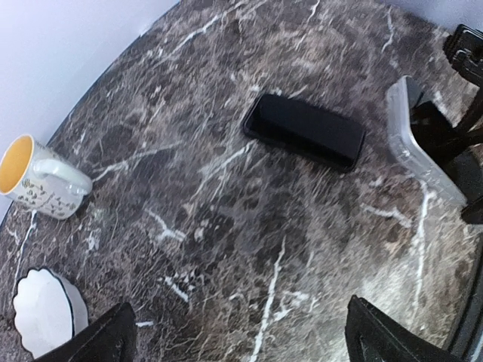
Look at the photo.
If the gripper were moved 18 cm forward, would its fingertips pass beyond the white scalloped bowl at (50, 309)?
Yep.
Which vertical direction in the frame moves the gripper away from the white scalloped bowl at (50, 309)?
Up.
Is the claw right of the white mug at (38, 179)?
Yep.
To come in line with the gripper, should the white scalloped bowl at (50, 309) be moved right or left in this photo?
Right.
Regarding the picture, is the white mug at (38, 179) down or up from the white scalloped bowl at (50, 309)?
Up.
